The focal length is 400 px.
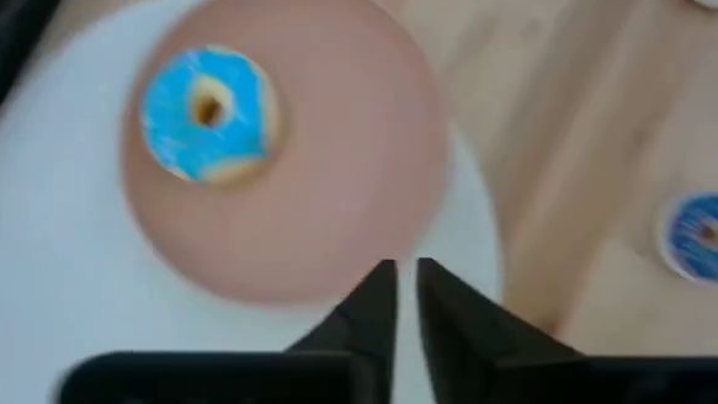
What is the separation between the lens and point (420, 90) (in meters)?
0.231

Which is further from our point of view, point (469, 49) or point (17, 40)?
point (17, 40)

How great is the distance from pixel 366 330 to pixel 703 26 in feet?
0.937

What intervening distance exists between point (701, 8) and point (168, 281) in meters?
0.362

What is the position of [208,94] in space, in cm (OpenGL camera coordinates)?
(-8.4, 6.1, -22.8)

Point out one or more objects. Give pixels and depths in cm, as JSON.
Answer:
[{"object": "small purple donut", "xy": [708, 234], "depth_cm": 20.0}, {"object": "pink plate", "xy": [333, 180], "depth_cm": 24.0}]

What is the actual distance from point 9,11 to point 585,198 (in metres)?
0.388

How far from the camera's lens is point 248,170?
23.6 centimetres

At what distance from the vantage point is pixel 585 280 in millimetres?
221

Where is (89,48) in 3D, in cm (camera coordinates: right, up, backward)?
(-18.4, 10.5, -27.9)

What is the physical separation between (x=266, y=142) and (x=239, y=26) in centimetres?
8.0

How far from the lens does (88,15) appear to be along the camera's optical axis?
0.285 meters

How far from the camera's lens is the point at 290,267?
239 millimetres

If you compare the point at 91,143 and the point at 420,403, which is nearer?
the point at 420,403

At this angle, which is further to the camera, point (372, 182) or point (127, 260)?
point (127, 260)

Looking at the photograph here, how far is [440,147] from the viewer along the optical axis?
0.237 meters

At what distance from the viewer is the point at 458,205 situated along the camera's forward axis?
9.17 inches

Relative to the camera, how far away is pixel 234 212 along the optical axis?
9.59 inches
